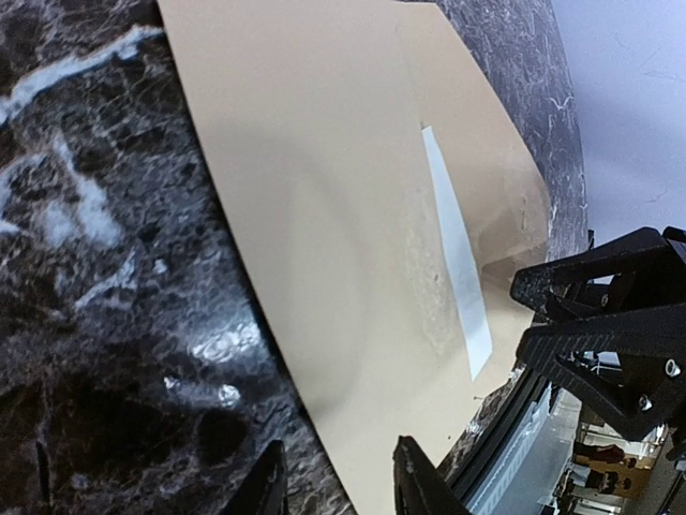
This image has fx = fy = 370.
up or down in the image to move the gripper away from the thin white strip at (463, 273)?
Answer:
Down
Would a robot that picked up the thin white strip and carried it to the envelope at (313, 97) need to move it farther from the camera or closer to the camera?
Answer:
Closer
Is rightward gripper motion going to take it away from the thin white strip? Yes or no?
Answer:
No
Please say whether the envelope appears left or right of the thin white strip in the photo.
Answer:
Left
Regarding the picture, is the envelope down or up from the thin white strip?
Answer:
Up
